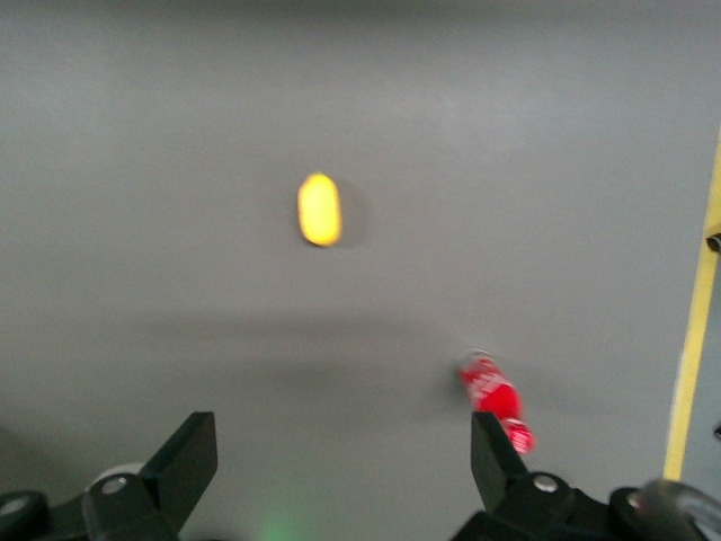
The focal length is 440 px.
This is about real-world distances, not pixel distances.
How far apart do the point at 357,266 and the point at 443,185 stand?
0.153 meters

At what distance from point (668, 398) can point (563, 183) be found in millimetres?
352

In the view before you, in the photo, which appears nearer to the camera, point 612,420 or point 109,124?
point 109,124

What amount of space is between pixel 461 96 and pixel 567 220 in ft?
0.697

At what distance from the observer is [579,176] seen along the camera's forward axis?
22.01 inches

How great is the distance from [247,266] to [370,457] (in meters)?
0.327

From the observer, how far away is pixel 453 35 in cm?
52.8

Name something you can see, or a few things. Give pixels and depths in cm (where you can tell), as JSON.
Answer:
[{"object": "yellow strip", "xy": [693, 372]}, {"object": "bottle", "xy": [495, 401], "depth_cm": 48.1}]

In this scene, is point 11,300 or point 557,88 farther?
point 11,300

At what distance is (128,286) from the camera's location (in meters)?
0.582

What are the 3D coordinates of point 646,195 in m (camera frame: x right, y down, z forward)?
(0.367, -0.099, 0.564)

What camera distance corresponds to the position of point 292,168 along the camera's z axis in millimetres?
555

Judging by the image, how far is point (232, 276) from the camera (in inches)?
22.86

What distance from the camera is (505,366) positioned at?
60.7 cm

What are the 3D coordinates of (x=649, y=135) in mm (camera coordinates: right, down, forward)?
(363, -173, 550)

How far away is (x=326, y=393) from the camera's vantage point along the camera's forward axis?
2.009ft

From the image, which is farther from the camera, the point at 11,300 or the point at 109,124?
the point at 11,300

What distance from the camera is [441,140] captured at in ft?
1.806
